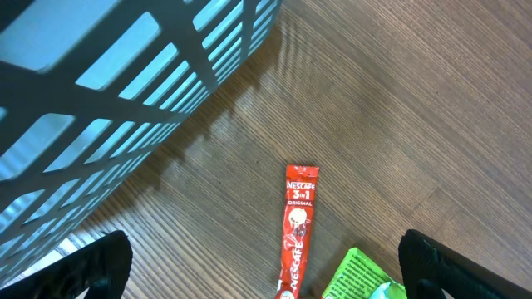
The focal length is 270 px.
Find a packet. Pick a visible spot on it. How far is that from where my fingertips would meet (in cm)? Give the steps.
Where the fingertips would meet: at (264, 245), depth ≈ 9.5 cm
Packet: at (302, 174), depth ≈ 28.6 cm
Ahead = object depth - fingertip depth = 28.6 - 9.5 = 19.1 cm
Right of the fingertips ≈ 3.8 cm
Down from the fingertips ≈ -0.8 cm
Total distance = √(ahead² + right² + down²) = √(19.1² + 3.8² + (-0.8)²) = 19.5 cm
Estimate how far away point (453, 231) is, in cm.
30.1
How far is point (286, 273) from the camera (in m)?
0.28
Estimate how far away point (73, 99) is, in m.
0.09
